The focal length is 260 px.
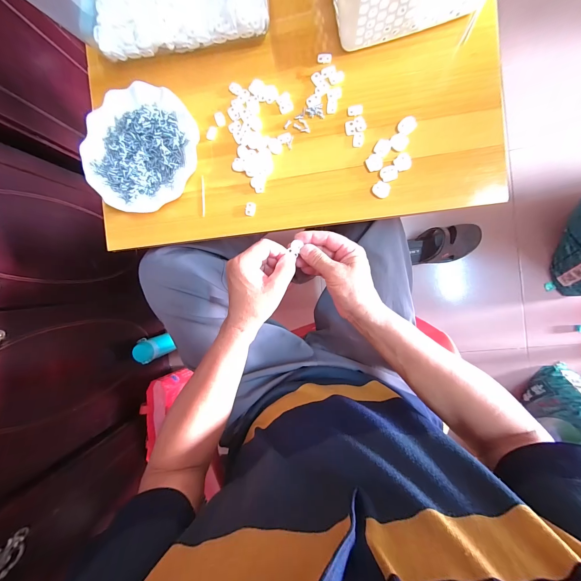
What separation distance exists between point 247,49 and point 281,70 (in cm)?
6.5

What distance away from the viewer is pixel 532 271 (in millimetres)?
770

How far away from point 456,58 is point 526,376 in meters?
0.901

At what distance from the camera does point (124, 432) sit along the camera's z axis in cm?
67.6

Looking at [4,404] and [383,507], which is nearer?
[383,507]

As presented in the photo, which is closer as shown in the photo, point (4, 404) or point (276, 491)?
point (276, 491)

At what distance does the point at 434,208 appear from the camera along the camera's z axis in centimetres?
35.8

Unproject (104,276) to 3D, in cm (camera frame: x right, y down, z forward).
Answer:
(-51.8, -3.8, 72.1)

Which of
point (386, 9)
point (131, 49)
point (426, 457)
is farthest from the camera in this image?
point (131, 49)

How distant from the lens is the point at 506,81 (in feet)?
2.601

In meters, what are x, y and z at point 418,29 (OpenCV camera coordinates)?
(0.165, -0.337, 0.336)

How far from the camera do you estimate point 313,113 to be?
1.216 ft

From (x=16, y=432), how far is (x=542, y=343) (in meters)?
1.318

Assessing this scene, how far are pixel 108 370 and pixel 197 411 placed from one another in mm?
514

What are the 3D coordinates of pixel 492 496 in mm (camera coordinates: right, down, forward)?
(160, 164, 206)

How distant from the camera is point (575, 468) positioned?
227mm

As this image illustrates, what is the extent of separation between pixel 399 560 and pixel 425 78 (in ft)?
1.686

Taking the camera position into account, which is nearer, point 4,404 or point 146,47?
point 146,47

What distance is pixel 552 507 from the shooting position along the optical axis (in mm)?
216

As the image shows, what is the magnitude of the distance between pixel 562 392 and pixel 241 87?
1.043 metres

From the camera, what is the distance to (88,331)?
2.121 ft

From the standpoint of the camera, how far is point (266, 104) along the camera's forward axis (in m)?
0.382

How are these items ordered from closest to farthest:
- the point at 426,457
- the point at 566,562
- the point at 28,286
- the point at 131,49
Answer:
the point at 566,562
the point at 426,457
the point at 131,49
the point at 28,286
